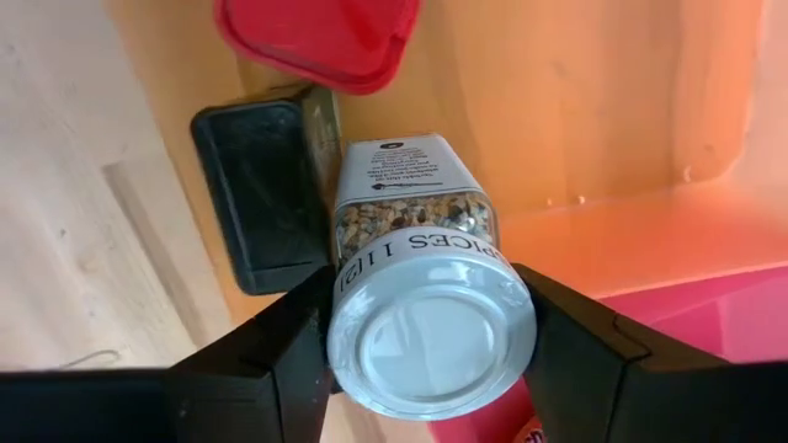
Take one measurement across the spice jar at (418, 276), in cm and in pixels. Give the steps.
True size: about 3.8 cm
Opposite edges: (339, 276), (517, 276)
Size in the image = 517 - 339 = 178 px
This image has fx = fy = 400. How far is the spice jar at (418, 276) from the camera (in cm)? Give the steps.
Distance from the camera = focal length * true size / size in the image = 400 * 3.8 / 178 = 8.5 cm
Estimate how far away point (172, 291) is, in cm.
21.8
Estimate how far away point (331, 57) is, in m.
0.10
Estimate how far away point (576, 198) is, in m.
0.21
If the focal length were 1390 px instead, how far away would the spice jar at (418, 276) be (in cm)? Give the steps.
Distance from the camera = focal length * true size / size in the image = 1390 * 3.8 / 178 = 29.7 cm
